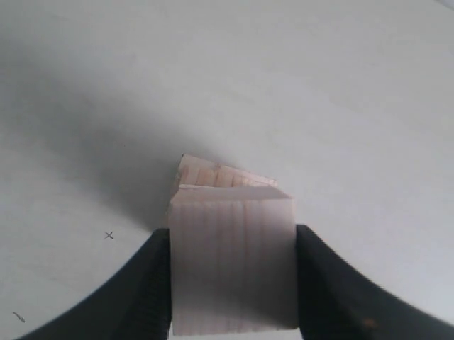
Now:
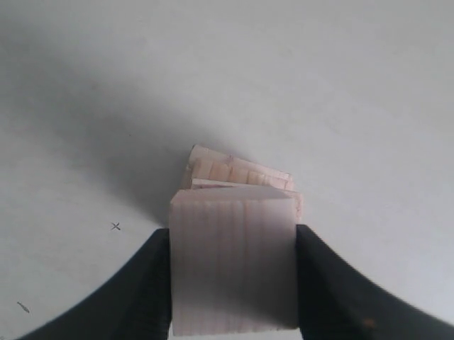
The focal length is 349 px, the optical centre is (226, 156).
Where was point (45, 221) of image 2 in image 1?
[40, 232]
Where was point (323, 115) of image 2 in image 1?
[305, 123]
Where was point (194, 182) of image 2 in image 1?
[182, 187]
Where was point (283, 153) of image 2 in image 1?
[269, 160]
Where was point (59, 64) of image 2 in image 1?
[52, 81]
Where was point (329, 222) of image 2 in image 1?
[315, 225]
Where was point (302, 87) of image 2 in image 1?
[285, 97]
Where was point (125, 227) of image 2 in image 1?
[119, 236]
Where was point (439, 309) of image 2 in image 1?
[424, 307]
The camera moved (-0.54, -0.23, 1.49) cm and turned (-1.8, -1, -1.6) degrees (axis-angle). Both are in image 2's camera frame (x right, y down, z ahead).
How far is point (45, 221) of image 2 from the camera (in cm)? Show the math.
In image 1: (40, 232)
Lens distortion: small
With the camera's turn undone = (40, 232) rotated by (1.8, 1, 1.6) degrees = (47, 215)
Disparity in y = 215 - 221 = -6 px, too small to triangulate
Depth: about 31.9 cm
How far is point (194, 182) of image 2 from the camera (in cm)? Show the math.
In image 1: (182, 187)
Lens distortion: small
With the camera's turn undone = (182, 187) rotated by (1.8, 1, 1.6) degrees = (188, 175)
Disparity in y = 175 - 182 = -7 px, too small to triangulate
Depth: about 18.9 cm
